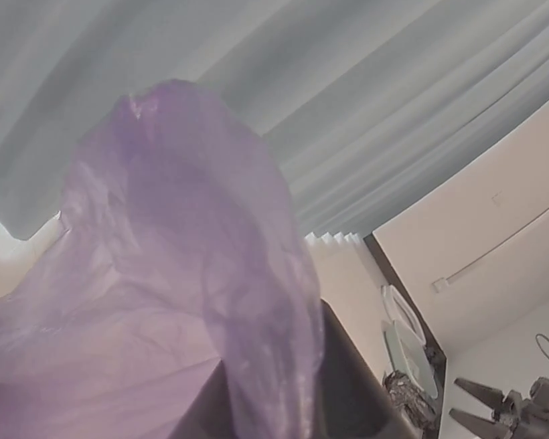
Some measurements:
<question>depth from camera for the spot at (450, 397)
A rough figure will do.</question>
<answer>I'd say 1.7 m.</answer>
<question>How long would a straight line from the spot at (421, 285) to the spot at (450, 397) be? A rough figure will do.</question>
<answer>The distance is about 0.8 m.</answer>
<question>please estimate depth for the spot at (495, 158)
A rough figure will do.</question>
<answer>I'd estimate 2.0 m.</answer>
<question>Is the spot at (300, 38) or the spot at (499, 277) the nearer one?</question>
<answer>It's the spot at (300, 38).</answer>
